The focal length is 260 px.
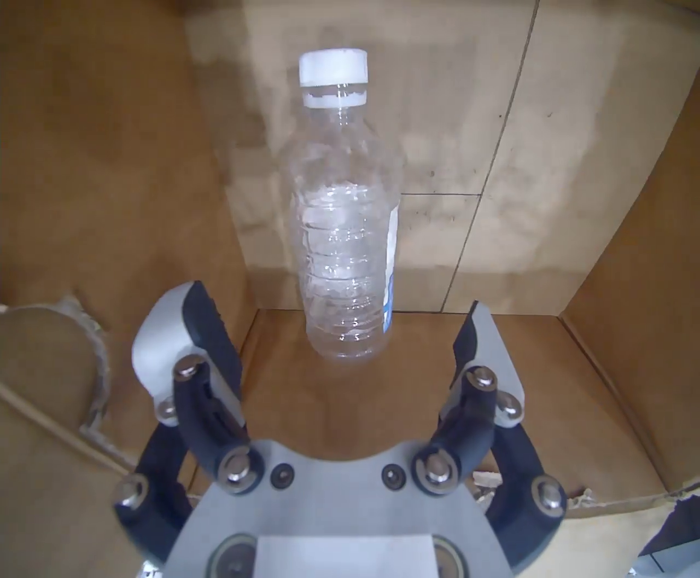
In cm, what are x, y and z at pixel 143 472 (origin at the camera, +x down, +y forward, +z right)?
(5.1, 6.9, -5.6)

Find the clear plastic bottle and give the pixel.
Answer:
[342,219]

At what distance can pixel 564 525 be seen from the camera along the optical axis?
0.426 ft

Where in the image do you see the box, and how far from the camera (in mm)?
[109, 164], 90 mm

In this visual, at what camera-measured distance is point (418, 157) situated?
16.5 cm

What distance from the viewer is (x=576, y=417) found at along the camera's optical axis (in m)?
0.167

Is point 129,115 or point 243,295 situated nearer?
point 129,115

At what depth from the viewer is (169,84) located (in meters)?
0.119

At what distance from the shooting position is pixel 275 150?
6.55 inches

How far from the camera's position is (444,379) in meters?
0.189

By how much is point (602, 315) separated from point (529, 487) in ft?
0.683

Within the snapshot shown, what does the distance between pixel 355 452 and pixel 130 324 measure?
5.25 inches

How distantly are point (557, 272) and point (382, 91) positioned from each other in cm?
19.7

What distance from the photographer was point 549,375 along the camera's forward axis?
0.193m

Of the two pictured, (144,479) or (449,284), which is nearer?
(144,479)

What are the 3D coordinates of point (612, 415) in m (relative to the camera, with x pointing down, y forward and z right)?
(0.086, 0.165, 0.189)

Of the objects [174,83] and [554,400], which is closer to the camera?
[174,83]

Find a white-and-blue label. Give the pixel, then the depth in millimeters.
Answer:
(390, 261), 160 millimeters

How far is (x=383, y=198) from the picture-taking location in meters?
0.134

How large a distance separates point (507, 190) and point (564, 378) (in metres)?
0.148
